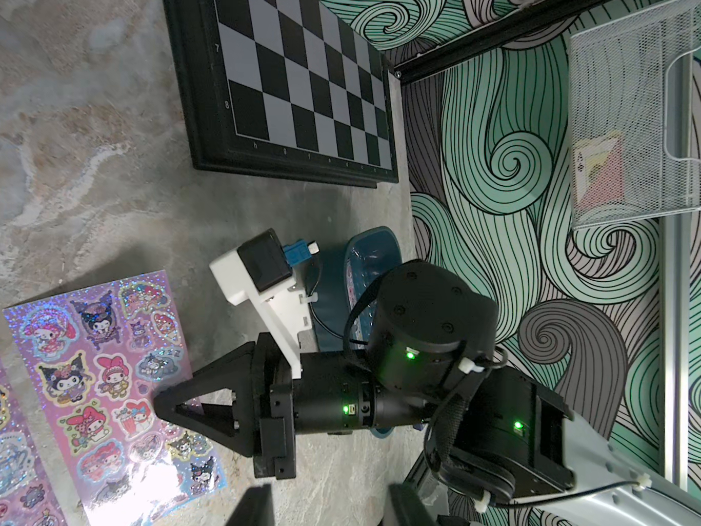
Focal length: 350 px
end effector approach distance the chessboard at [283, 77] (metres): 0.333
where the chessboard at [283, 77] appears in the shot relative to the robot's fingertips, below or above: above
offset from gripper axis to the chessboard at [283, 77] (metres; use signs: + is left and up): +0.046, +0.120
